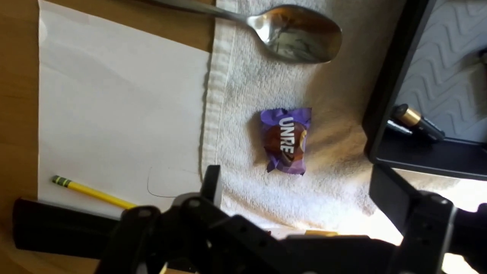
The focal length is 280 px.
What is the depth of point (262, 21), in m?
0.213
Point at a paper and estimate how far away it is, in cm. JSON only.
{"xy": [125, 102], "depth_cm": 24.4}
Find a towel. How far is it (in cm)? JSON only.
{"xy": [247, 87], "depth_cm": 23.6}
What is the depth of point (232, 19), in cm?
21.2
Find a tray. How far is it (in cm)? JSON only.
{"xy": [395, 68], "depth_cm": 19.0}
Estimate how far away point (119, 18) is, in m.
0.215
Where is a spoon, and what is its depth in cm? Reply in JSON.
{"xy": [300, 34], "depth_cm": 20.9}
